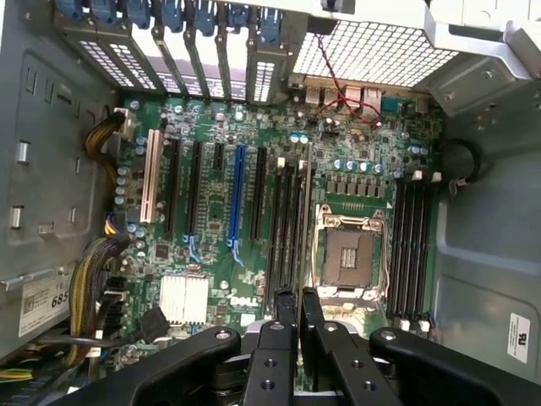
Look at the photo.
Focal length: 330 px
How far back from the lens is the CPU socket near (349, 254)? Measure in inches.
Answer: 13.1 inches
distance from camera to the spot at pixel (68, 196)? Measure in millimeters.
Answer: 248 millimeters
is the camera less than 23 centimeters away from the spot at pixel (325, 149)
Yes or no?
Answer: no
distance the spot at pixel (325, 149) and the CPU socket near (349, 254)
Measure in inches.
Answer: 4.2 inches
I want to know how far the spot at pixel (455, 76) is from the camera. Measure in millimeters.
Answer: 254 millimeters
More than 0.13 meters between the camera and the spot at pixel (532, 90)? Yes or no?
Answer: yes
